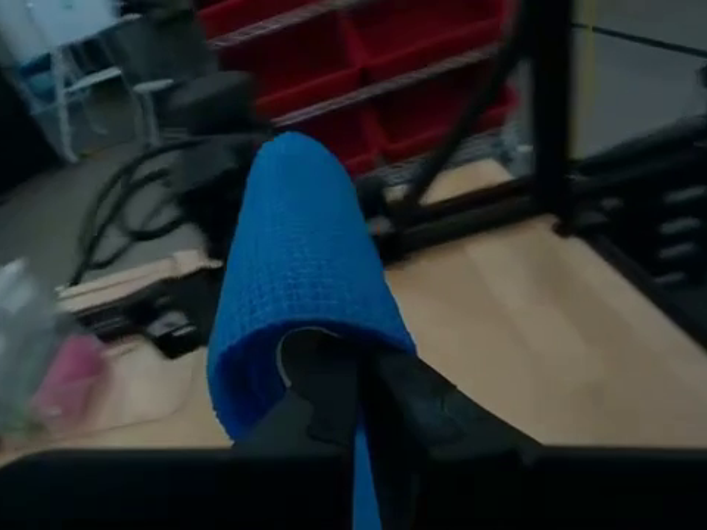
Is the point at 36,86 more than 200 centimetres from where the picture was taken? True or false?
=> True
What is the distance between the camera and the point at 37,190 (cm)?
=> It's 385.2 centimetres away.
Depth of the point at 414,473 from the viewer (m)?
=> 0.064 metres from the camera.
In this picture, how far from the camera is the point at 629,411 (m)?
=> Somewhere near 0.385 metres.
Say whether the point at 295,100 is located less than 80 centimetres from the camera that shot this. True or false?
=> False
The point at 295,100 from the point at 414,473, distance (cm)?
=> Estimated: 182.6 centimetres.
